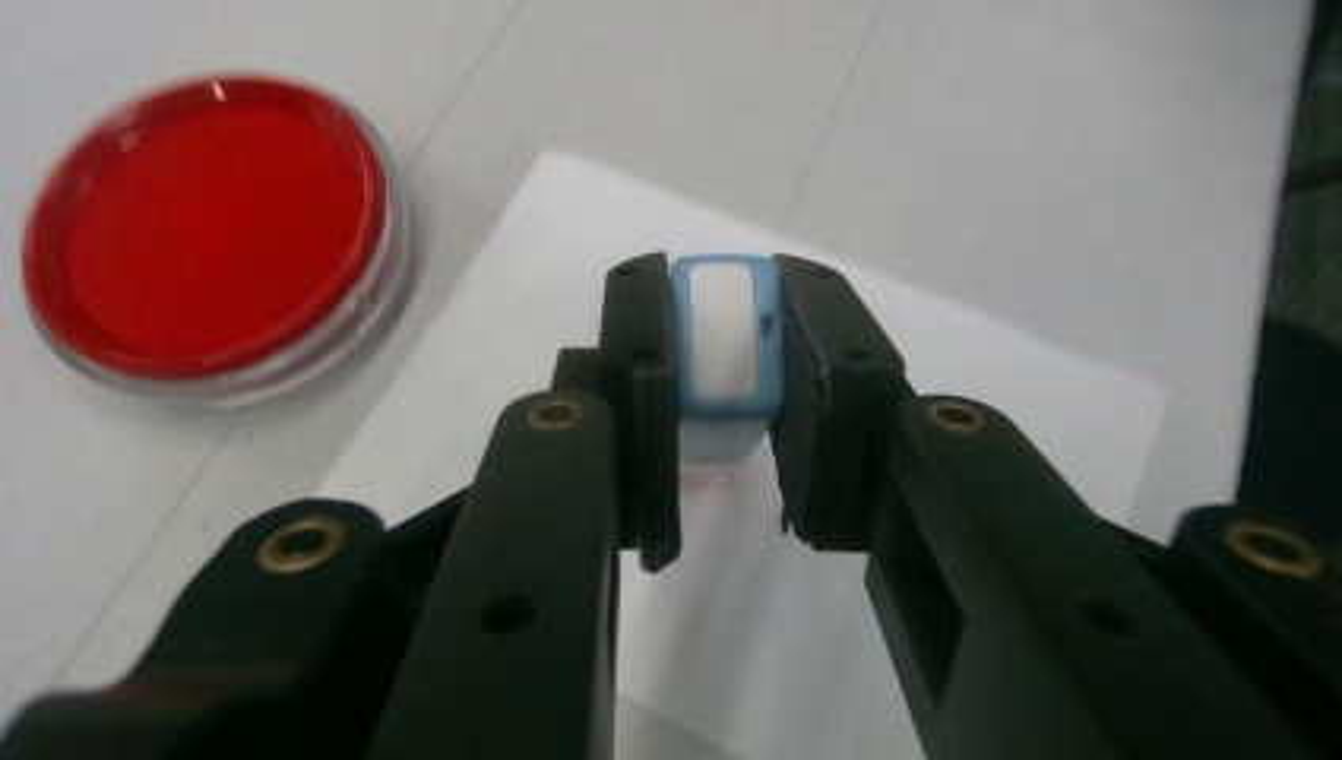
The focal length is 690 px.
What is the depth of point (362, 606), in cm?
5.8
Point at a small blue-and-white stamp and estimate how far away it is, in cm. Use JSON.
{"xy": [726, 337], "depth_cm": 10.4}
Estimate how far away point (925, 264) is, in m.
0.161
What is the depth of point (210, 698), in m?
0.042
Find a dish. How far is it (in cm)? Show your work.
Pixel: (204, 229)
Edge pixels: (26, 229), (381, 229)
Size in the image = 381 − 26 = 355 px
True size ≈ 7.4 cm
Distance from the camera = focal length × true size ÷ size in the image = 690 × 7.4 ÷ 355 = 14.4 cm
